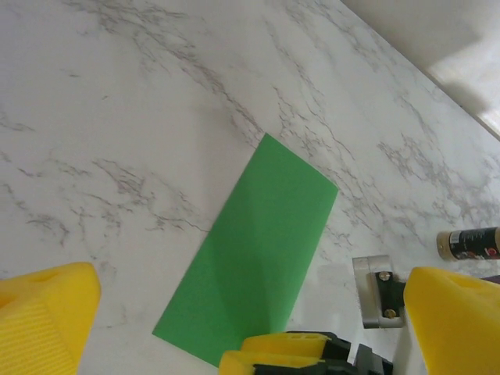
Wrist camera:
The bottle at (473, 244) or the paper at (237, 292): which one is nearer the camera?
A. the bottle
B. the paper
B. the paper
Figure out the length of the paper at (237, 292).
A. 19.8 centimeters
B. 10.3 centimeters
A. 19.8 centimeters
